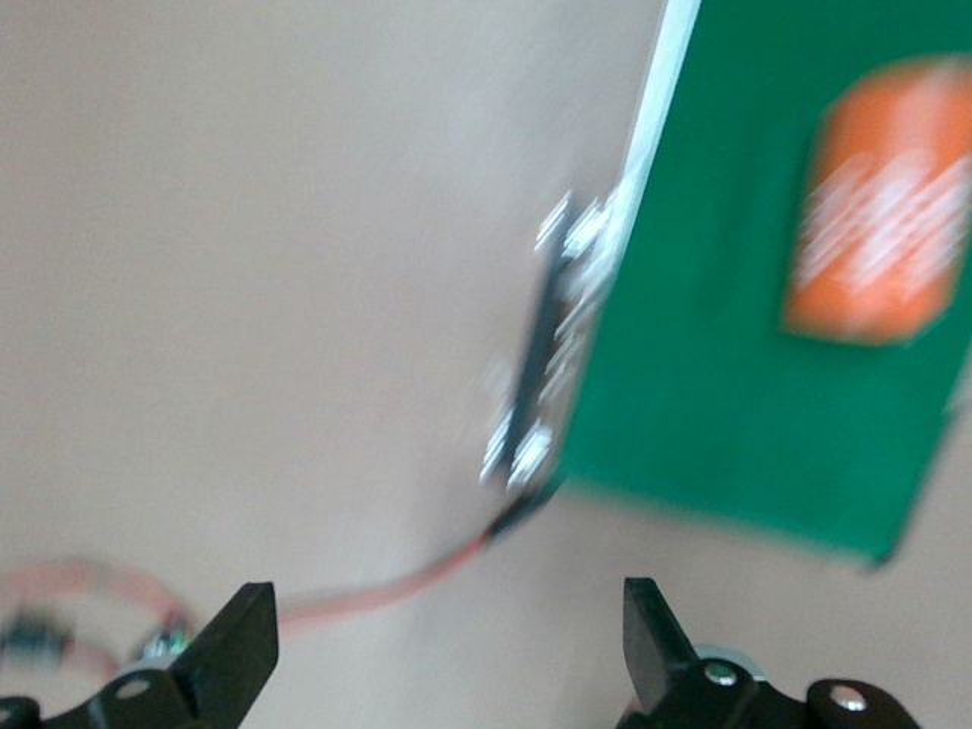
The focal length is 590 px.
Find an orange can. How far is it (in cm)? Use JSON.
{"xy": [878, 220], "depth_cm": 21.6}
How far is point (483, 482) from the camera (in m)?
0.328
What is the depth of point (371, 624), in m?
0.350
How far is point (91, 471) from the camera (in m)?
0.345
